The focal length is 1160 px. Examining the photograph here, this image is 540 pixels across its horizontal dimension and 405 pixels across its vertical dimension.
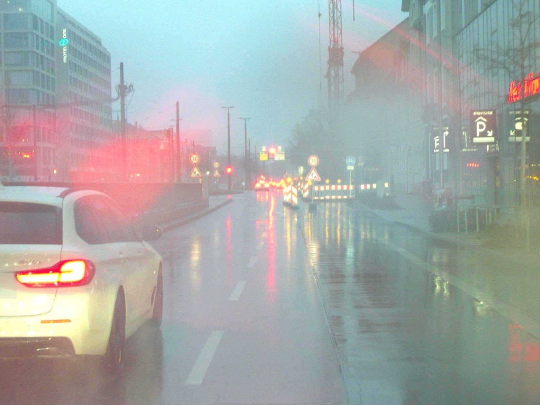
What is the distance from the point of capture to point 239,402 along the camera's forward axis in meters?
8.08

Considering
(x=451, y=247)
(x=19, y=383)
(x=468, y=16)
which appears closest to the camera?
(x=19, y=383)

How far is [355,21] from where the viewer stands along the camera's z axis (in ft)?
208

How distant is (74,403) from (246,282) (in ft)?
189

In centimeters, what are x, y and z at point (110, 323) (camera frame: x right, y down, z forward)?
(-102, 76, 739)

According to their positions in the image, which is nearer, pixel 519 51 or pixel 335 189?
pixel 519 51

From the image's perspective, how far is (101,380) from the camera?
7.24 metres

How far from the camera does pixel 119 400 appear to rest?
7.95 m

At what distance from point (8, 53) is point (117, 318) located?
182cm

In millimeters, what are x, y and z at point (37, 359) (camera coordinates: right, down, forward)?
(-1449, 978, 7216)

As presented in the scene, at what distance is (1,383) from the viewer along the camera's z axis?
7150 millimetres

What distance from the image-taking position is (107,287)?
7336mm

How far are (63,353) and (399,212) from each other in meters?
57.3

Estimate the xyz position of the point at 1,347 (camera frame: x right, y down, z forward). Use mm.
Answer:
(-1667, 895, 7169)

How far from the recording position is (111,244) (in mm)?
7560

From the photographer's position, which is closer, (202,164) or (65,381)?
(65,381)

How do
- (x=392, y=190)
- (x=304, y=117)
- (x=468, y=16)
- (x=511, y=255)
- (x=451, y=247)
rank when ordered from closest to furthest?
(x=511, y=255), (x=451, y=247), (x=468, y=16), (x=392, y=190), (x=304, y=117)

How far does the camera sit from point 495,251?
88.6 ft

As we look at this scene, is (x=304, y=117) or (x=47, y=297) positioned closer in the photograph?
(x=47, y=297)

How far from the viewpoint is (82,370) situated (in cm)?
736

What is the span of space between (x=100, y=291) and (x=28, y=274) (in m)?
0.47

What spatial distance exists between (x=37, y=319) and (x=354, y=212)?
70.8 meters

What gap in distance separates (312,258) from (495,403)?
184 ft
